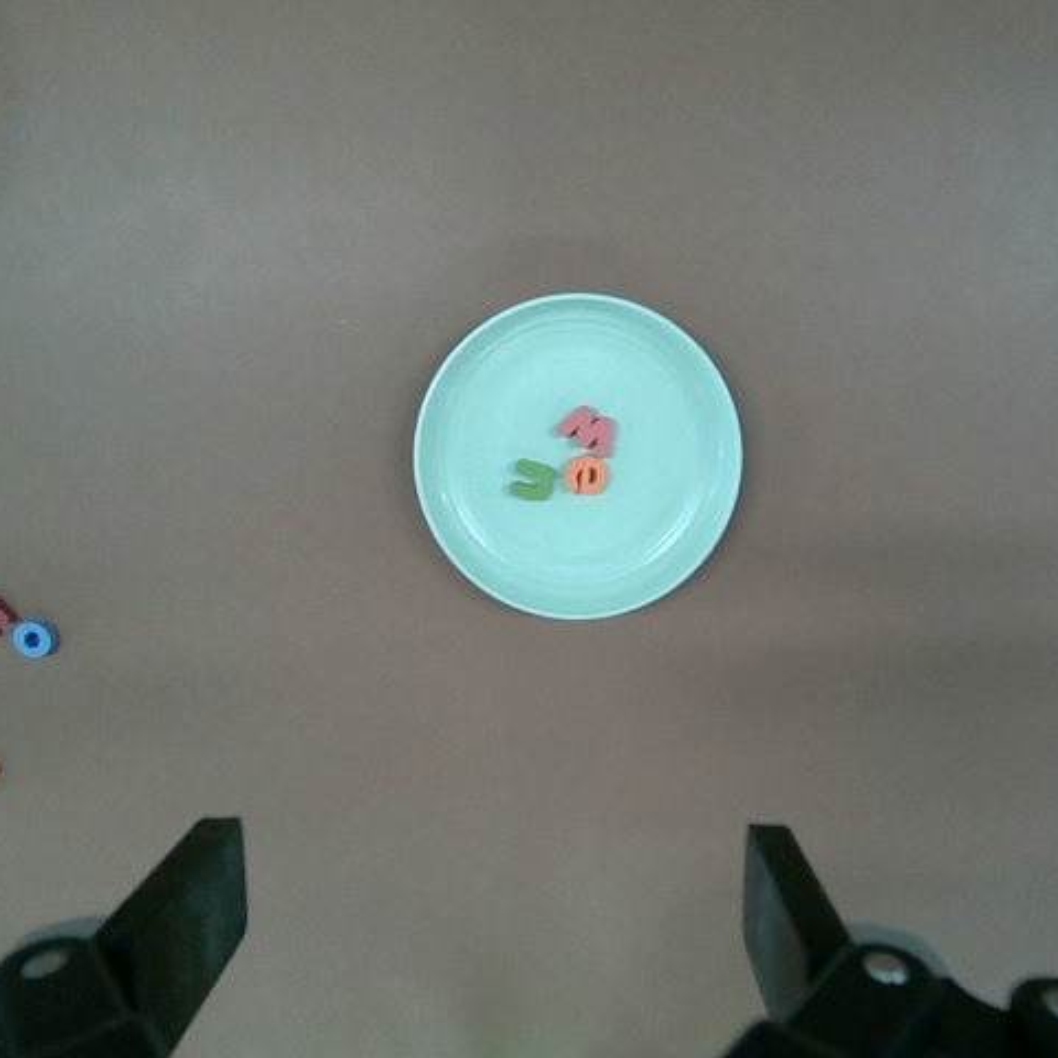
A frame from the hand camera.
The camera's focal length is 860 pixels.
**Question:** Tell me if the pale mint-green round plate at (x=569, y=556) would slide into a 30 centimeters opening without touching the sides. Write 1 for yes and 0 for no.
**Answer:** 1

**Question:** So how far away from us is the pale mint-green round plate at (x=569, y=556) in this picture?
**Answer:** 55.0 centimeters

